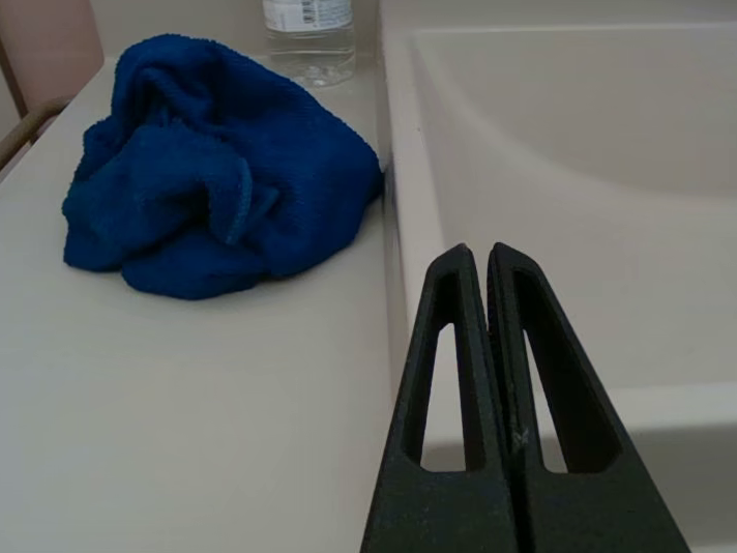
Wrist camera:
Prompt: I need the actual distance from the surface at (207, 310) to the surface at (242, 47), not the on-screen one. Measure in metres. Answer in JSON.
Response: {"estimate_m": 0.330}

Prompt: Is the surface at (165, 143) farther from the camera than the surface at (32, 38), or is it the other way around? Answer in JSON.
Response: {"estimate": "surface at (32, 38)"}

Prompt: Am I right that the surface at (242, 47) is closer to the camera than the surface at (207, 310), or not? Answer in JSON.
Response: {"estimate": false}

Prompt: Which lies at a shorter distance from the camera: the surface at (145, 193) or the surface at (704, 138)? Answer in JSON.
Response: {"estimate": "surface at (145, 193)"}

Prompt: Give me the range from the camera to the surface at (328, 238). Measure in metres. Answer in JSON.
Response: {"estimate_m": 0.320}

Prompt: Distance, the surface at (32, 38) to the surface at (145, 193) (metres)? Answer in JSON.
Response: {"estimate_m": 0.401}

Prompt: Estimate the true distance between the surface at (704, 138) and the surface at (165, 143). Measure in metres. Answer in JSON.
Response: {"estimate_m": 0.373}

